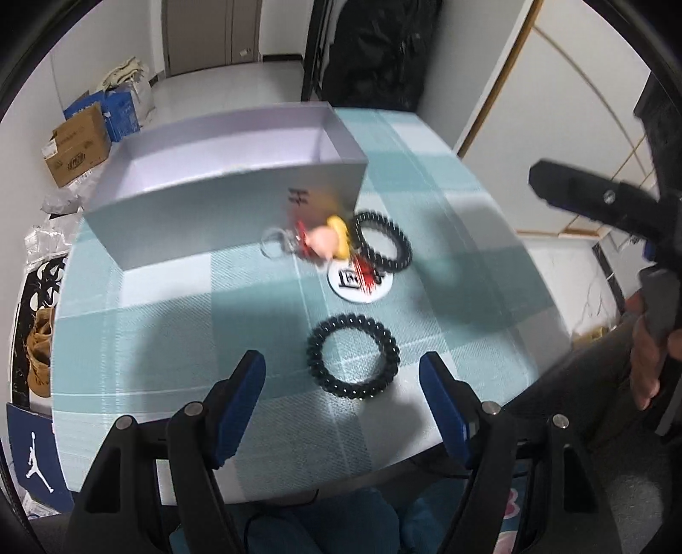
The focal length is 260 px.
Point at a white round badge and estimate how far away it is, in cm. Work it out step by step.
Position in the image: (356, 281)
Edges: (328, 266), (385, 295)
Size in the image = √((385 - 328)² + (295 - 266)²) = 64 px
True size ≈ 4.1 cm
Distance from the camera = focal length × true size / size in the image = 260 × 4.1 / 64 = 16.7 cm
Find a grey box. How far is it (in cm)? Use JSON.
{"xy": [188, 187], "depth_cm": 11.5}
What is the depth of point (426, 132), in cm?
30.6
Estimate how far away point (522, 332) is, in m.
0.174
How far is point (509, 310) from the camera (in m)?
0.182
